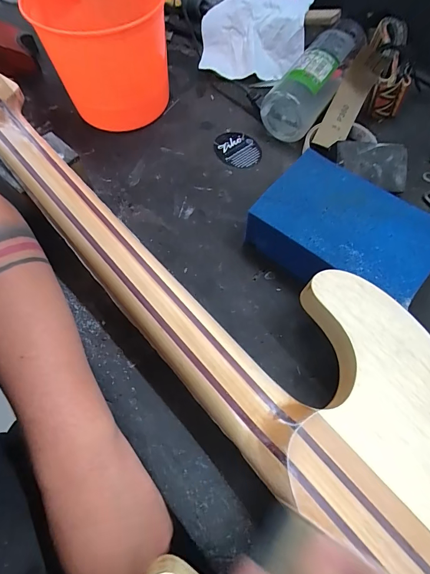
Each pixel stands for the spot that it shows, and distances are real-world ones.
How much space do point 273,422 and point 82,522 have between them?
6.06 inches

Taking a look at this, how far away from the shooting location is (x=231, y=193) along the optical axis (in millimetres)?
400

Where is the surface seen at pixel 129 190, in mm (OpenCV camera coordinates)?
(-102, -115, 404)

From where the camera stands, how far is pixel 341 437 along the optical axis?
0.234 meters

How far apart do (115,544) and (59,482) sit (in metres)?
0.062

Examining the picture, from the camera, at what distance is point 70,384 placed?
0.265 m

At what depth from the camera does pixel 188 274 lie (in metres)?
0.355

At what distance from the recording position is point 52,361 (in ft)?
0.876

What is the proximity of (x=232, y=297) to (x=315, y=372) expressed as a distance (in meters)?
0.106

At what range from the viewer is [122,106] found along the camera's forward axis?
16.36 inches

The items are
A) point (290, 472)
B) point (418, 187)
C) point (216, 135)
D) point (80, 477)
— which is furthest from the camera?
point (216, 135)

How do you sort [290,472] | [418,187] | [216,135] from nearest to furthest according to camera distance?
1. [290,472]
2. [418,187]
3. [216,135]

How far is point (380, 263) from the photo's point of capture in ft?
0.960

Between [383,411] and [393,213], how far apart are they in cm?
17.7

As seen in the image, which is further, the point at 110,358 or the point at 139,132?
the point at 139,132

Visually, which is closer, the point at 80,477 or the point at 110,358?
the point at 80,477

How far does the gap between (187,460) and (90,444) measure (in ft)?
0.266

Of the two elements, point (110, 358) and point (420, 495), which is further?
point (110, 358)

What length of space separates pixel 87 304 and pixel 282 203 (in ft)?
0.719

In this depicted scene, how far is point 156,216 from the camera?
0.387m

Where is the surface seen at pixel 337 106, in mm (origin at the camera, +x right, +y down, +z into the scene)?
(151, -222, 416)

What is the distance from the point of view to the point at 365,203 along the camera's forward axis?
0.319 m

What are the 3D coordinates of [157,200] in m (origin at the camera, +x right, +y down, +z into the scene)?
(-0.067, -0.101, 0.397)
